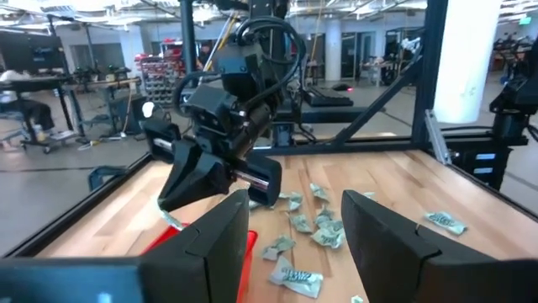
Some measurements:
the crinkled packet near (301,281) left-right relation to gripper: right
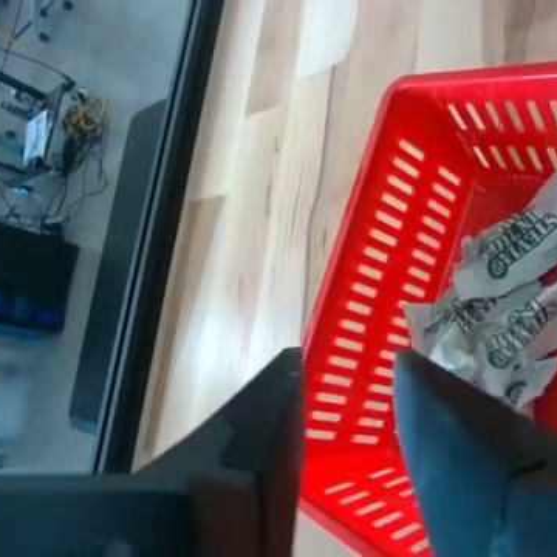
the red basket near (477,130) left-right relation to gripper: right
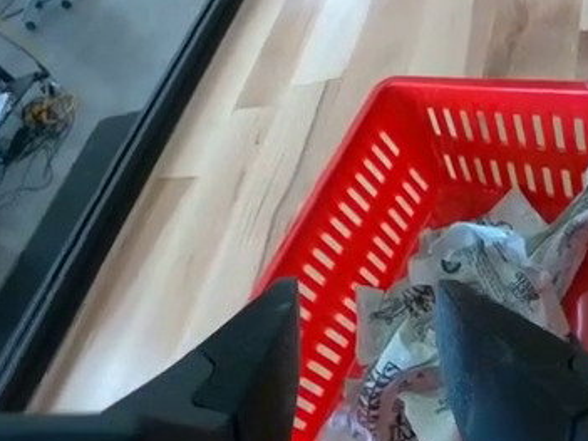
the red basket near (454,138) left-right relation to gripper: right
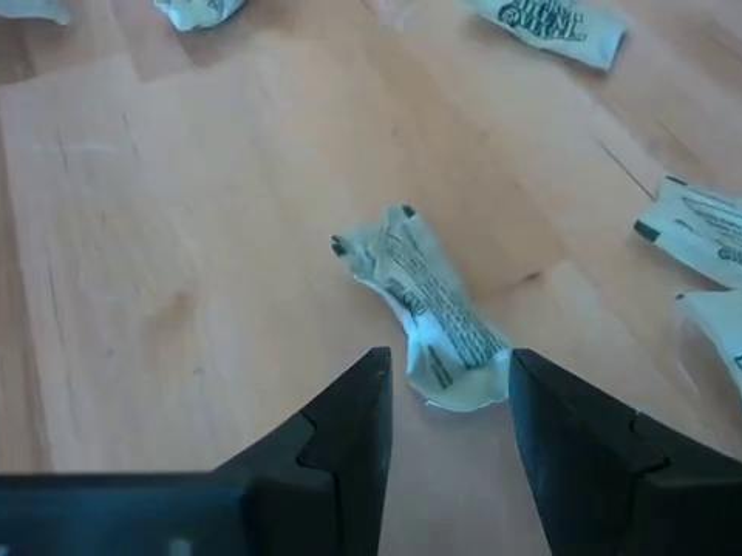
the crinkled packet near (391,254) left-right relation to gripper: left
